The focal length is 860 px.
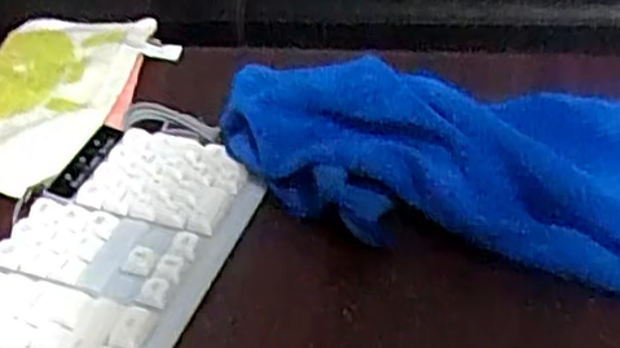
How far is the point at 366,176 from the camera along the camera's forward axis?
0.506 meters

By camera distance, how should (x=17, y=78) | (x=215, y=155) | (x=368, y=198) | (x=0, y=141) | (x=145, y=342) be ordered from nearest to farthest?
(x=145, y=342) → (x=368, y=198) → (x=215, y=155) → (x=0, y=141) → (x=17, y=78)

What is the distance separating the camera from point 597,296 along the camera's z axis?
450 mm

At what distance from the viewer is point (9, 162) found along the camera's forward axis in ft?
1.930

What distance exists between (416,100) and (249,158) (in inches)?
4.33

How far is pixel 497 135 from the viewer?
48.4 centimetres

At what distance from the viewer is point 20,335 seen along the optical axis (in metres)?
0.447

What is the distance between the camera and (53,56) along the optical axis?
0.711 metres

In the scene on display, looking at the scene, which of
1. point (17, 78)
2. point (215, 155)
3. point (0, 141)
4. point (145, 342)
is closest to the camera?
point (145, 342)

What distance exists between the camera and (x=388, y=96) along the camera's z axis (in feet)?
1.655

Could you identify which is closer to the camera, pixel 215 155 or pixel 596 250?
pixel 596 250

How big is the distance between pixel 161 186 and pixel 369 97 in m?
0.139

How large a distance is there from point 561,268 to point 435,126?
10.5 cm

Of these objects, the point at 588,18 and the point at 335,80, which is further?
the point at 588,18

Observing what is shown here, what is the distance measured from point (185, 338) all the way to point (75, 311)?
60 mm

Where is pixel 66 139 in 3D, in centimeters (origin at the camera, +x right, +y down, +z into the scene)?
(-17.1, -2.4, 60.4)

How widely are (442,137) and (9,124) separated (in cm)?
32.8

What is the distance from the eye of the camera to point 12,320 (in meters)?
0.455

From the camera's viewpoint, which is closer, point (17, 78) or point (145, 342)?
point (145, 342)

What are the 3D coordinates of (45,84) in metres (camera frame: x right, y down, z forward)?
(-0.207, -0.070, 0.677)

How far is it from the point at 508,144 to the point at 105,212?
241 mm

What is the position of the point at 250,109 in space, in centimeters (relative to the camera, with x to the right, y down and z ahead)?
(-3.6, -3.9, 52.0)

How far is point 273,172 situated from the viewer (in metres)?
0.526
